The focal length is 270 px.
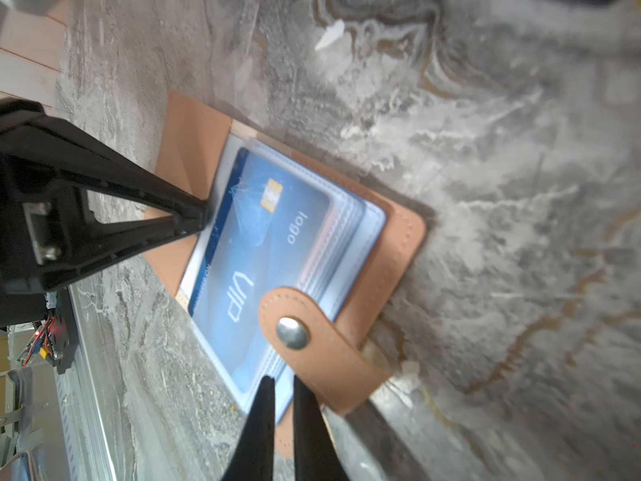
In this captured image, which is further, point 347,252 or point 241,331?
point 241,331

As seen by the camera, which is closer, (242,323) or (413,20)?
(413,20)

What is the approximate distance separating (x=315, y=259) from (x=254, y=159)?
0.051m

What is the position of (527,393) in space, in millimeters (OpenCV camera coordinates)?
(50, 35, 75)

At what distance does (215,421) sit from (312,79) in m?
0.165

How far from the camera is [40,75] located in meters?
0.394

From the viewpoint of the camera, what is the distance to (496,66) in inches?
3.09

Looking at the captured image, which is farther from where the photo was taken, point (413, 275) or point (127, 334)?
point (127, 334)

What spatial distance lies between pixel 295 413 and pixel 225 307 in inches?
2.34

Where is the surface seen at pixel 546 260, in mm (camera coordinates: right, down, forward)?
(53, 4, 73)

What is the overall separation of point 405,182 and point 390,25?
0.165 feet

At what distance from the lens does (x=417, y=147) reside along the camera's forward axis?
8.9 cm

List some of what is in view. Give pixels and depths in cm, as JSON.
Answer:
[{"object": "blue credit card", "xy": [261, 249], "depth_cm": 10.9}]

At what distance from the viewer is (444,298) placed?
0.085 m

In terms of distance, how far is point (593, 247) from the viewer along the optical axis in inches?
2.75

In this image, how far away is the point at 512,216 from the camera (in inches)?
3.03

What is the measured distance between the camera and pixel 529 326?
75 mm

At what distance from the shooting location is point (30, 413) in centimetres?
41.4
